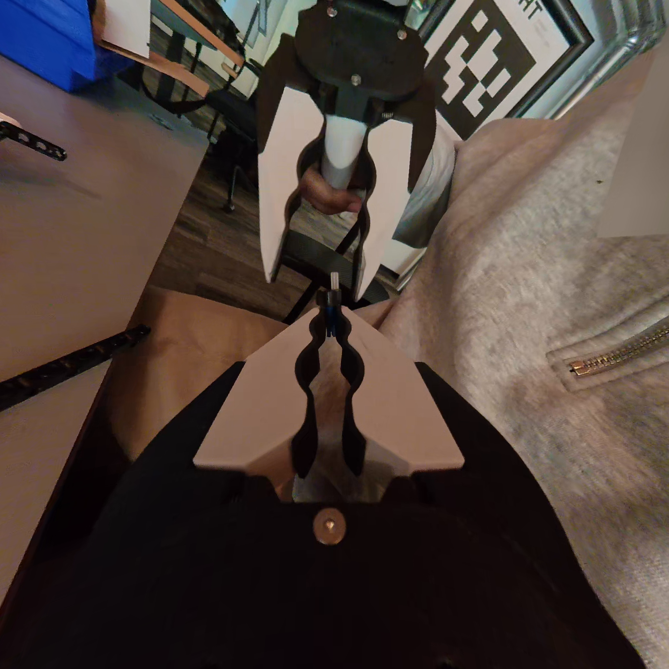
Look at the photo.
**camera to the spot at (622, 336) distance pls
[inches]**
Roughly 5.9 inches from the viewpoint.

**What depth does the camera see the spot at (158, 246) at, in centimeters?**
The depth is 23.5 centimeters.

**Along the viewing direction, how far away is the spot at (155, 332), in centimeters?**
About 18.4 centimeters.

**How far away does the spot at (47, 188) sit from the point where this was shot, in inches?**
Its depth is about 8.1 inches.

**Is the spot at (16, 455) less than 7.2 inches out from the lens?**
Yep

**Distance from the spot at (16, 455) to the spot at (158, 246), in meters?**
approx 0.177 meters

